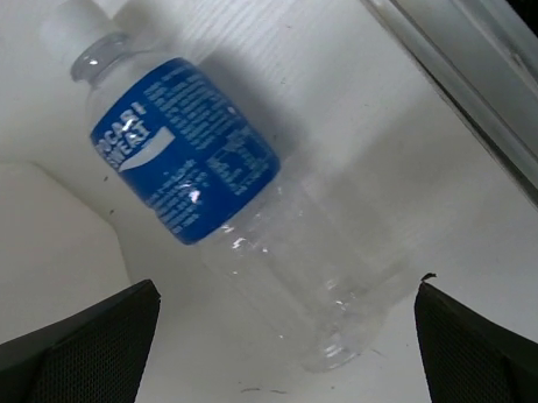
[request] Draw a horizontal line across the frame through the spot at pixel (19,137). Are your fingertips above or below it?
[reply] Below
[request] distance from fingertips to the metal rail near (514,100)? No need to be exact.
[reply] About 0.15 m
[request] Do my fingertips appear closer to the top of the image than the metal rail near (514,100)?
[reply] No
